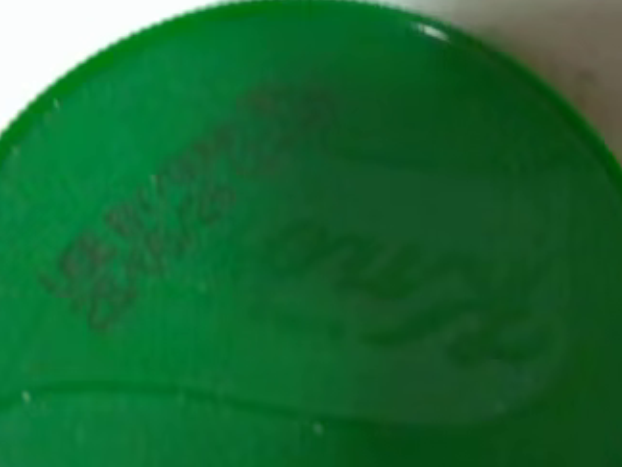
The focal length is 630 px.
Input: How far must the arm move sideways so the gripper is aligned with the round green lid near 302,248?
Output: About 0.5 cm left.
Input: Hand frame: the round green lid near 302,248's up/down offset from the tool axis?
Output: Estimate: 3.1 cm up.
